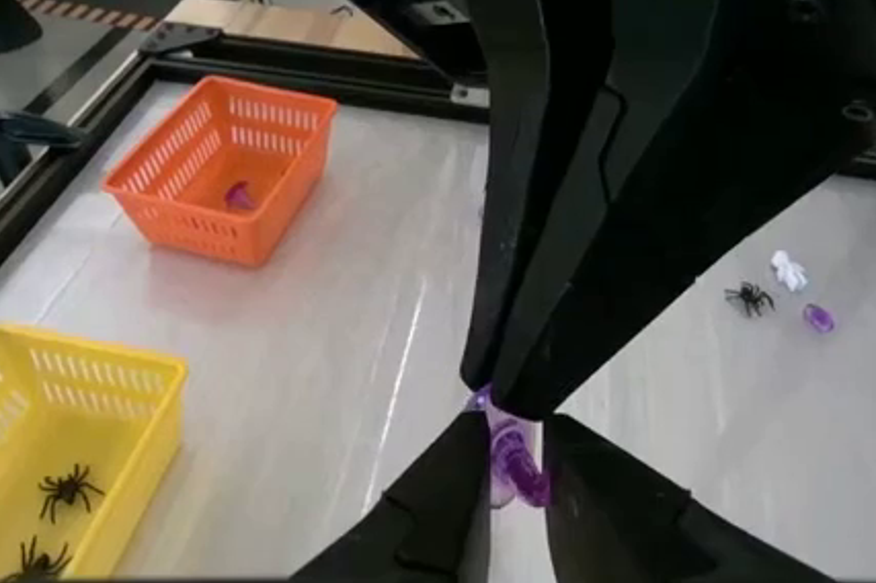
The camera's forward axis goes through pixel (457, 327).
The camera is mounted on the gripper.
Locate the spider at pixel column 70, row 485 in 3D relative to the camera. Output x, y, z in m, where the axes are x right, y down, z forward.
(-0.204, 0.083, 0.348)

